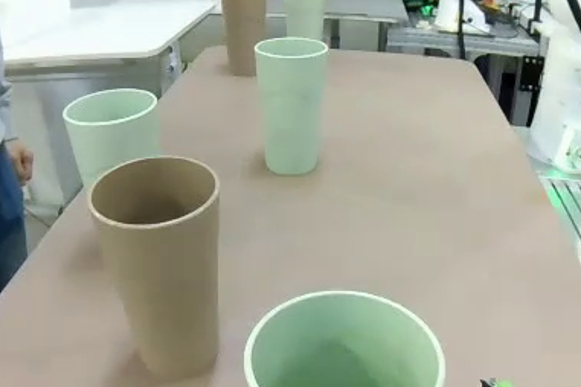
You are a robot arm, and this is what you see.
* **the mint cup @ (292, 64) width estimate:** 3 in
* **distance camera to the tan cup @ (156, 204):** 16 in
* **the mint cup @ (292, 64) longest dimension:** 7 in
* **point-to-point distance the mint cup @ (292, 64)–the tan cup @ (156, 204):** 11 in
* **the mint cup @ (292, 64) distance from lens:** 24 in
